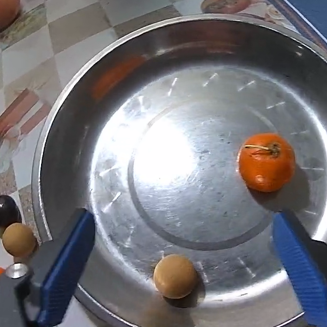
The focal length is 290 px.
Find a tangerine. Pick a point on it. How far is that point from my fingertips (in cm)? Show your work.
Where the fingertips would meet: pixel (184, 216), depth ≈ 12.9 cm
Tangerine: pixel (267, 162), depth ≈ 16.5 cm
Ahead = object depth - fingertip depth = 16.5 - 12.9 = 3.6 cm
Right of the fingertips ≈ 4.9 cm
Down from the fingertips ≈ -2.2 cm
Distance = √(ahead² + right² + down²) = √(3.6² + 4.9² + (-2.2)²) = 6.5 cm
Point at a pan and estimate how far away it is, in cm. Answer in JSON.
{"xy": [70, 139], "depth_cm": 20.5}
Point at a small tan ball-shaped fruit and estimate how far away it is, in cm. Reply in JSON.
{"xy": [175, 276], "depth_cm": 15.1}
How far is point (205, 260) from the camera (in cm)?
17.4
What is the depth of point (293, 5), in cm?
26.2
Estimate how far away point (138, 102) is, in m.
0.231
